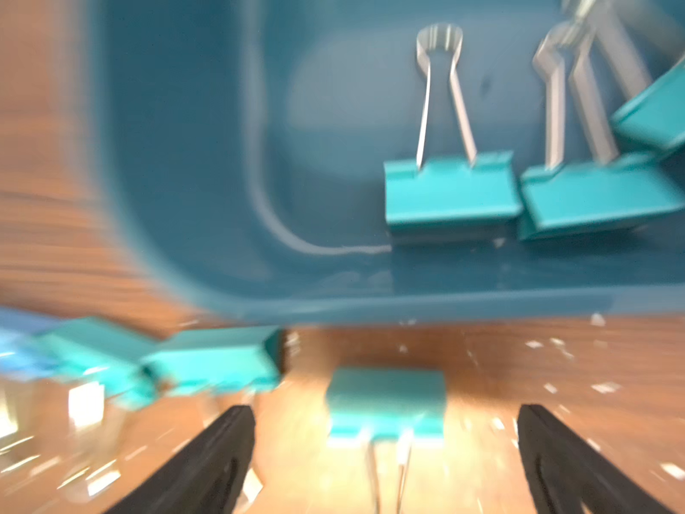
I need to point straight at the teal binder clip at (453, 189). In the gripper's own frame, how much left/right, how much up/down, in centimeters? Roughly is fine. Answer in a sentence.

In the gripper's own frame, pointing the fingers straight at the teal binder clip at (453, 189) calls for a shift of 3 centimeters to the right and 6 centimeters up.

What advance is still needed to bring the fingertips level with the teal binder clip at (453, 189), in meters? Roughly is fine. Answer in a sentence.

Along the tool axis, the teal binder clip at (453, 189) sits beyond the tool tip by 0.06 meters.

